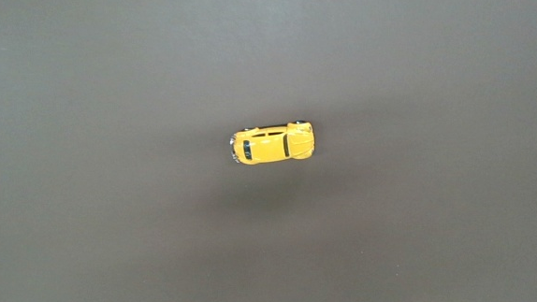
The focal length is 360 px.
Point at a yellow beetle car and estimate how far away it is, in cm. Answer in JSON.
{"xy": [290, 141], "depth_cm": 46.4}
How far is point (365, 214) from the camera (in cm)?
52.3
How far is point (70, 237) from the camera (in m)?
0.54
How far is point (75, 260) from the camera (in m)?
0.56
